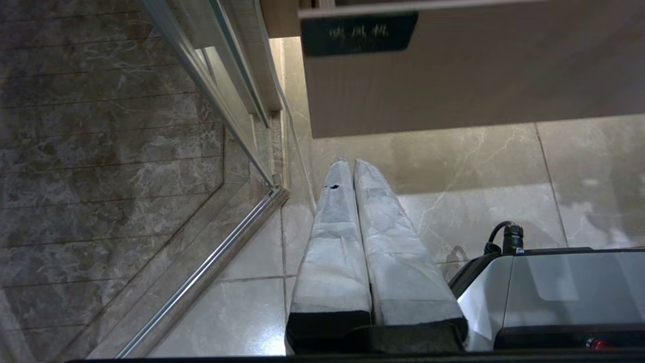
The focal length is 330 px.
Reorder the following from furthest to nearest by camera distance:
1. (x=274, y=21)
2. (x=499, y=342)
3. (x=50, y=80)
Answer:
(x=50, y=80)
(x=274, y=21)
(x=499, y=342)

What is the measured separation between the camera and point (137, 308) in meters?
0.499

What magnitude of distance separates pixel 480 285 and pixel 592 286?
0.111 meters

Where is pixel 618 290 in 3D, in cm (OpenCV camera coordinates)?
(30.8, 10.1, 32.0)

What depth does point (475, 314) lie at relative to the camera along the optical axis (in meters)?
0.322

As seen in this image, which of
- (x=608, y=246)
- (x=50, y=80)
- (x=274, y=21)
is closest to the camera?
(x=274, y=21)

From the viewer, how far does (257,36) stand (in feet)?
1.299

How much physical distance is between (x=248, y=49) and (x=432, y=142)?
0.357 meters

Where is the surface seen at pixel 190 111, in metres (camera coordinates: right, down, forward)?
(-0.227, -0.144, 0.590)

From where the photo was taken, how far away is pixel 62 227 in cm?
53.4

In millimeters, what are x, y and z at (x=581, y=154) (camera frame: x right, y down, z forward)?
(478, -66, 563)

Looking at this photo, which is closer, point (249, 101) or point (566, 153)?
point (249, 101)

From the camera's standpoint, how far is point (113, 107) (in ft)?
1.937

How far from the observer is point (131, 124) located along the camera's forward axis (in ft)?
1.909

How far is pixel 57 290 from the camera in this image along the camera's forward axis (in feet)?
1.686

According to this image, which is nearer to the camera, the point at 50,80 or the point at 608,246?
the point at 608,246

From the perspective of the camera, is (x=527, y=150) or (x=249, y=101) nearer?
(x=249, y=101)

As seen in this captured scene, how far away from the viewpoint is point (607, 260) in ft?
1.076

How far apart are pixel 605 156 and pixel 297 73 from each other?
58.1 centimetres

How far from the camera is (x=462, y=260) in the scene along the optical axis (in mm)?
528

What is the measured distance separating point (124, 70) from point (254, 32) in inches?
14.25

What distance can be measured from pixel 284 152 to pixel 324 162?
0.241ft

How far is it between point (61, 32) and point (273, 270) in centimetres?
61.7
